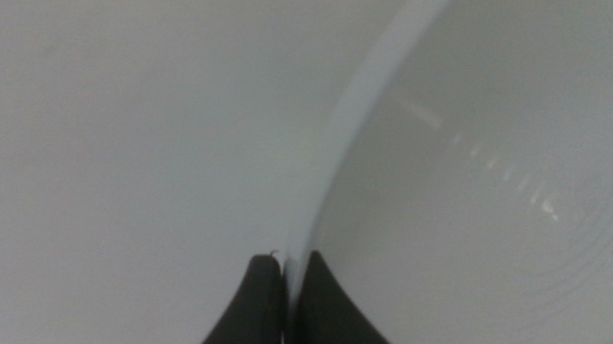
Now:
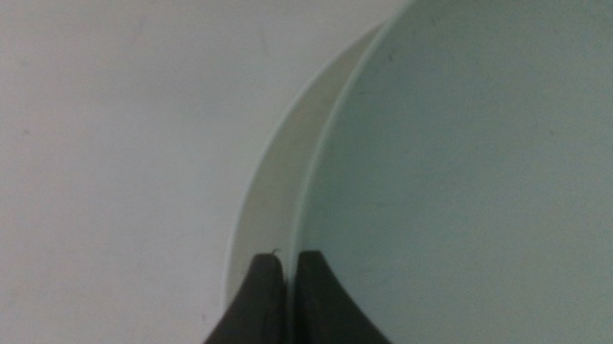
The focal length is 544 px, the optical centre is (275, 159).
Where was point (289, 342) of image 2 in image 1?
on the gripper
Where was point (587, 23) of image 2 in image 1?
out of view
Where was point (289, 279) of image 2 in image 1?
on the gripper
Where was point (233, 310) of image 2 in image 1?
on the gripper
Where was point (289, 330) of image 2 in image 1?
on the gripper
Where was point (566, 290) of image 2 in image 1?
out of view
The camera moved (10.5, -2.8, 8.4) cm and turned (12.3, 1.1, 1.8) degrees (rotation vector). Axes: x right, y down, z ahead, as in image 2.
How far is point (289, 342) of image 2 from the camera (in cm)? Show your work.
Match in image 1: it moves with the camera, so can't triangulate
Depth by eye ≈ 10.9 cm
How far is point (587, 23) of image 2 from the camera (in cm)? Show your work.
Match in image 1: out of view, so can't triangulate
Depth by eye ≈ 16.7 cm
